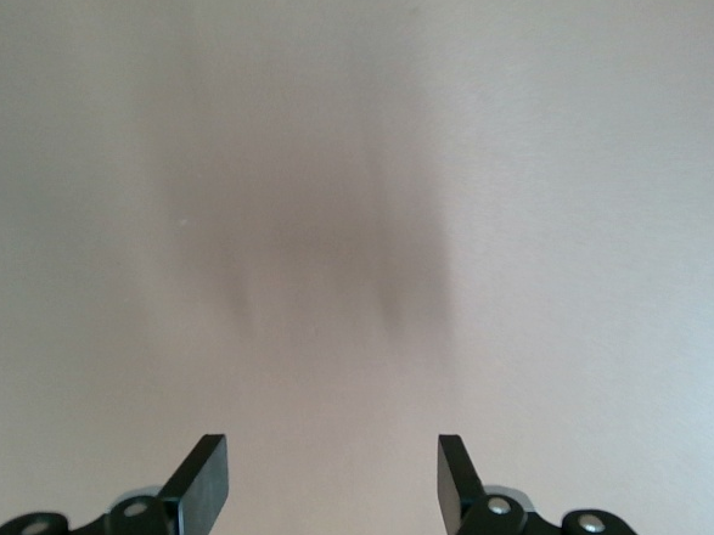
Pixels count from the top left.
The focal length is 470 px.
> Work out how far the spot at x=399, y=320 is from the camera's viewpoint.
23.9 cm or so.
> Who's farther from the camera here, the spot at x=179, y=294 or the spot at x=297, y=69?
I'd go with the spot at x=179, y=294.
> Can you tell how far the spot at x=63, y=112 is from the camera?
About 23.2 cm from the camera.
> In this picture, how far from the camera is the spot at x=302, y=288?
The camera is 24.1 cm from the spot at x=302, y=288.
